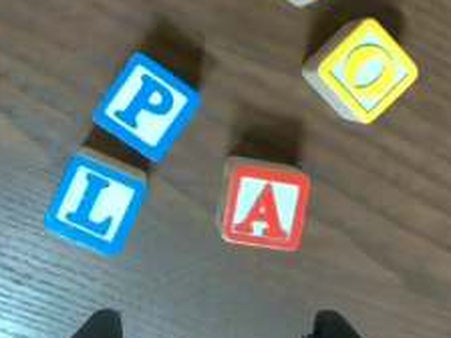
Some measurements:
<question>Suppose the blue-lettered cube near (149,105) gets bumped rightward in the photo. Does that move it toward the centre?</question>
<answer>Yes.</answer>
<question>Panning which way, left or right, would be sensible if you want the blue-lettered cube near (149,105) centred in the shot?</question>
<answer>Left.</answer>
